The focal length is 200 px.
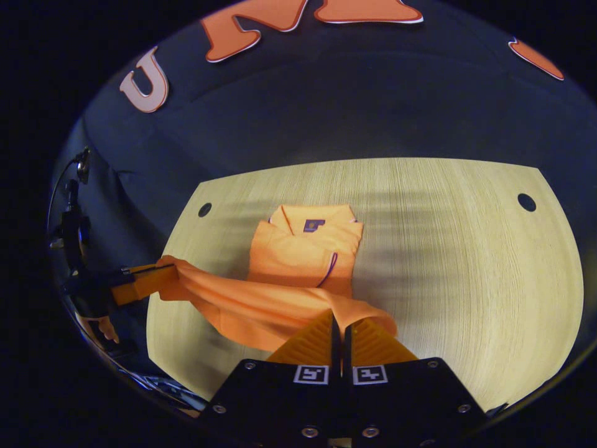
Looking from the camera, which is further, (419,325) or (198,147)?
(198,147)

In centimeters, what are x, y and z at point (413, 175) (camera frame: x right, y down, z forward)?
(25.0, -12.6, 38.0)

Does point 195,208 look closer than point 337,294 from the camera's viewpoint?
No

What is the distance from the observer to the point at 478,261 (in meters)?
0.22

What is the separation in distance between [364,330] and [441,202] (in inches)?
13.50

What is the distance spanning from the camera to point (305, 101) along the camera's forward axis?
321 millimetres

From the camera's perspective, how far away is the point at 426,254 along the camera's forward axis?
0.27 m

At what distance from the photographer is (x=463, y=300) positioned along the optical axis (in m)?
0.20

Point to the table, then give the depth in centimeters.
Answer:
(467, 261), 23.0 centimeters

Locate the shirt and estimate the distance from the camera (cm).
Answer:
[303,252], 35.0 cm

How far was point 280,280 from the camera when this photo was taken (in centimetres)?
33.8

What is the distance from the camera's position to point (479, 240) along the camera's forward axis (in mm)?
238

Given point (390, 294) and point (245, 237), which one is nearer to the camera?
point (390, 294)

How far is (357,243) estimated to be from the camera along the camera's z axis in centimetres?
32.9

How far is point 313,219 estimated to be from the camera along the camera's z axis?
39.7cm

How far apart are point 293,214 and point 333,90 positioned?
296 mm

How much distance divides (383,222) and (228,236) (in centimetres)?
35.4

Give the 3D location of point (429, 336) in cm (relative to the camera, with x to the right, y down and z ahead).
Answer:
(17.5, 18.4, 19.3)

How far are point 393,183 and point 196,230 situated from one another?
545 millimetres
